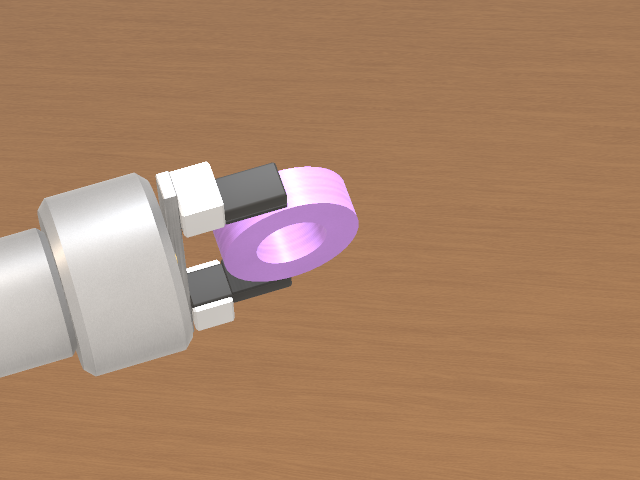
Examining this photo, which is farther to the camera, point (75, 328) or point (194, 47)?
point (194, 47)

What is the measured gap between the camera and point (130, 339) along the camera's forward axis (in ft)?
3.888

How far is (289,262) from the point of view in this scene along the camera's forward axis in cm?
123.4

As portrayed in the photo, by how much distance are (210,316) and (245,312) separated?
1.977 meters

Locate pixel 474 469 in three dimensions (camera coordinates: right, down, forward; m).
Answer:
(0.158, 0.234, 2.862)

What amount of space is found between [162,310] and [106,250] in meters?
0.035

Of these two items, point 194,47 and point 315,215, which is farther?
point 194,47

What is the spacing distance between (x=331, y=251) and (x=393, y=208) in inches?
85.51

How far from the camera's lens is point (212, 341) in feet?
10.418

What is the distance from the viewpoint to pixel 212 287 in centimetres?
124.7

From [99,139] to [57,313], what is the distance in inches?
99.70

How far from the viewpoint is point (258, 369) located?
3105mm

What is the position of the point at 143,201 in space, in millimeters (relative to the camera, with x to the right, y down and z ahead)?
(-75, -16, 1186)

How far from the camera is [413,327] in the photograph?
314.0 centimetres

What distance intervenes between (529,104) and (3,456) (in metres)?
0.948

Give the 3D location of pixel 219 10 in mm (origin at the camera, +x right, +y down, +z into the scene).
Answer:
(-145, -330, 4040)

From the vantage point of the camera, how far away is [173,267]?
1.179 meters

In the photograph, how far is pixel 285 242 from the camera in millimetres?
1238

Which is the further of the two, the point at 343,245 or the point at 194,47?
the point at 194,47

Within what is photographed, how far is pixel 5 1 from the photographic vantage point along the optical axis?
418.6 cm

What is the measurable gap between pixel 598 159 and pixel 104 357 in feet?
7.563
